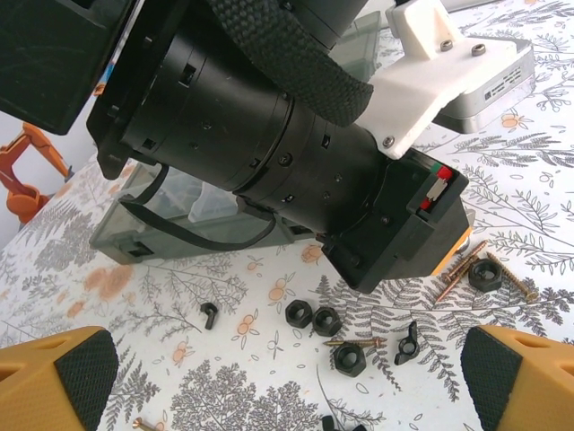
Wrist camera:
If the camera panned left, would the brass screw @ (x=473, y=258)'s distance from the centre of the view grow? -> Yes.
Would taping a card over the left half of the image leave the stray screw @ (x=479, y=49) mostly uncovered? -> Yes.
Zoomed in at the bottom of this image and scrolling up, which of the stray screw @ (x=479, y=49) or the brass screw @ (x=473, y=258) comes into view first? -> The brass screw.
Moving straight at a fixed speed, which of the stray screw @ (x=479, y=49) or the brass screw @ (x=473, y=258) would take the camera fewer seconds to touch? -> The stray screw.
